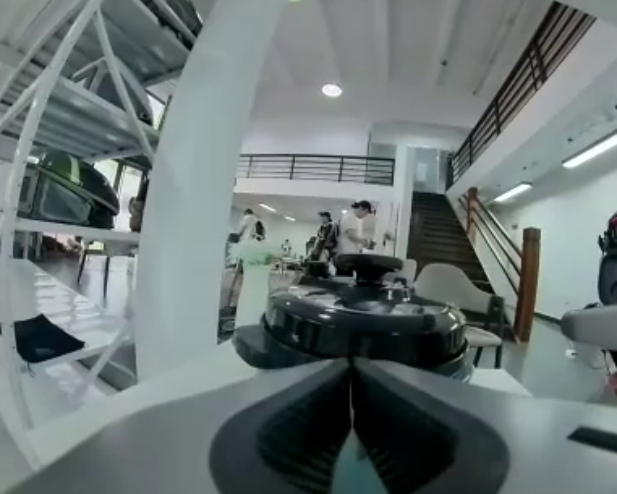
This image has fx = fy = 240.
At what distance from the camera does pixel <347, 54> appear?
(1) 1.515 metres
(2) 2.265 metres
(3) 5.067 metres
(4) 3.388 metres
(3) 5.067 metres
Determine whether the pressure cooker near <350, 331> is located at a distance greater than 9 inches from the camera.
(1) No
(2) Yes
(1) No
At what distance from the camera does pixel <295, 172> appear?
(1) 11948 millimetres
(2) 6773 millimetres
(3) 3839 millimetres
(2) 6773 millimetres
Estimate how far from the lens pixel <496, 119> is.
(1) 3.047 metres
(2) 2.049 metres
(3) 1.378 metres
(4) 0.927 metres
(1) 3.047 metres
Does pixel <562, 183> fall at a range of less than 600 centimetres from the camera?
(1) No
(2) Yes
(2) Yes
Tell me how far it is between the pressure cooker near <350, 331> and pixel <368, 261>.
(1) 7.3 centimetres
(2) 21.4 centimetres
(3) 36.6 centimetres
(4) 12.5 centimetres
(4) 12.5 centimetres
